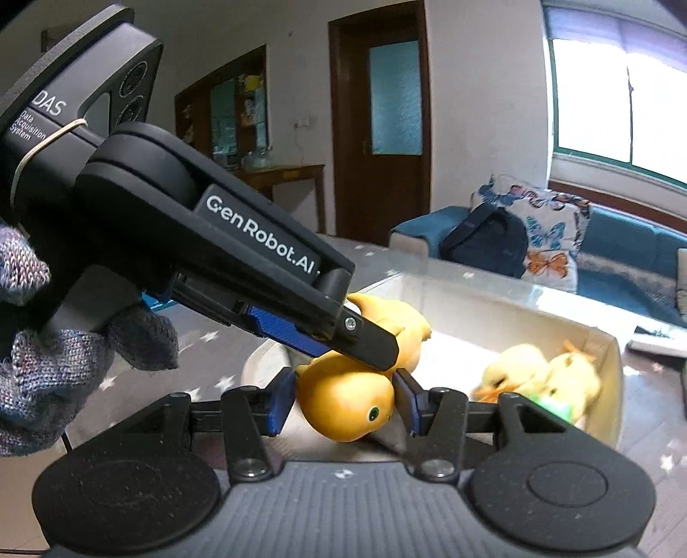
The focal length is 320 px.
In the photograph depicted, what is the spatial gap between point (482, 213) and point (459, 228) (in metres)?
0.135

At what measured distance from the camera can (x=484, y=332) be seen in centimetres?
34.7

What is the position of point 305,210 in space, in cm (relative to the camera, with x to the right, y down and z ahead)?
(-33.7, -77.7, 279.5)

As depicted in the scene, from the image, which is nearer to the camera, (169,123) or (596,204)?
(596,204)

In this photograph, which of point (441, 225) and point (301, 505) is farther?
point (441, 225)

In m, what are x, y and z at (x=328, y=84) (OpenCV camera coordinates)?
(-0.119, -1.713, 2.164)

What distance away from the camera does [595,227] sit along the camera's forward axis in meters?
1.283

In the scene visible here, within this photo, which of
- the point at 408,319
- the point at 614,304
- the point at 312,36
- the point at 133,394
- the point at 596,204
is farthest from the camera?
the point at 312,36

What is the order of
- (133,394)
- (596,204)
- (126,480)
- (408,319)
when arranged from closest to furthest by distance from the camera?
(126,480), (408,319), (133,394), (596,204)

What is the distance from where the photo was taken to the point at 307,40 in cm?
208.0

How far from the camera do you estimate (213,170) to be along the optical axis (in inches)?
2.85

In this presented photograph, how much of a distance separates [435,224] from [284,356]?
1.226 meters

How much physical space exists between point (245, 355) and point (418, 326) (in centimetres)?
24.9

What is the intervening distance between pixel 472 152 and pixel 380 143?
3.024ft

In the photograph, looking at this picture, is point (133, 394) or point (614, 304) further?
point (614, 304)

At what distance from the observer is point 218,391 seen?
1.002 ft

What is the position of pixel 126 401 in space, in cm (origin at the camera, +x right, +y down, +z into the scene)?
(-23.8, 11.4, 28.0)

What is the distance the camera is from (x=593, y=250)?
1.324 meters

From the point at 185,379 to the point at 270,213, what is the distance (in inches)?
12.11

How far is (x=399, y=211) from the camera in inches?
94.93

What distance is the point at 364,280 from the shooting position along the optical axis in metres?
0.553

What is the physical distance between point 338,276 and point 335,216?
2.597m

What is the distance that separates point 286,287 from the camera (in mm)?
87
